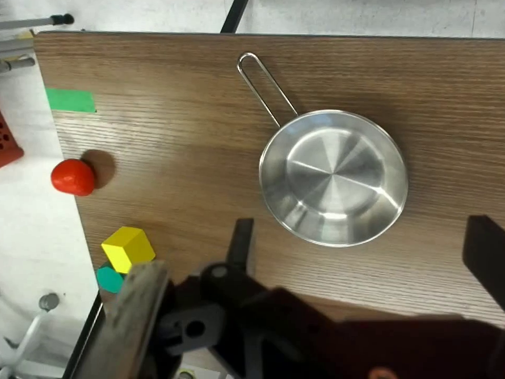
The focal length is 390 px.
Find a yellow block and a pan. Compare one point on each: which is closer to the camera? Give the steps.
Yellow block: at (127, 248), depth ~ 43.9 cm
Pan: at (333, 170), depth ~ 36.8 cm
Comparison: 36.8 < 43.9
Answer: pan
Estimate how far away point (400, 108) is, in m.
0.33
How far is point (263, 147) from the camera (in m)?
0.38
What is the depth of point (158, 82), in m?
0.38
